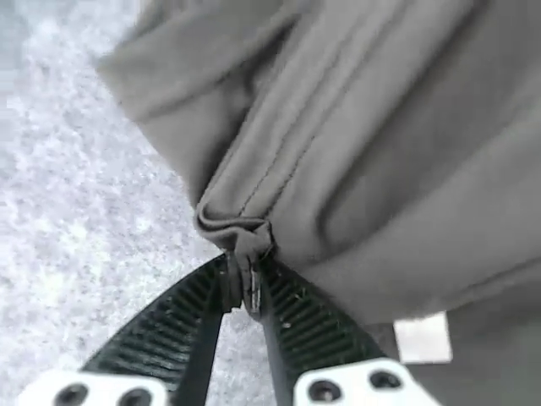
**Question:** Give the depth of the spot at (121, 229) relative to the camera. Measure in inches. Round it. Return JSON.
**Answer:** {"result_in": 5}

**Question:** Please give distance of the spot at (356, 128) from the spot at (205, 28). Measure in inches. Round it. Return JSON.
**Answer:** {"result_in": 2}

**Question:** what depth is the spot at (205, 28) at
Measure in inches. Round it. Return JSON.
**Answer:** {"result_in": 4}

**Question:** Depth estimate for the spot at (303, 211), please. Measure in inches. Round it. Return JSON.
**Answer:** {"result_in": 5}

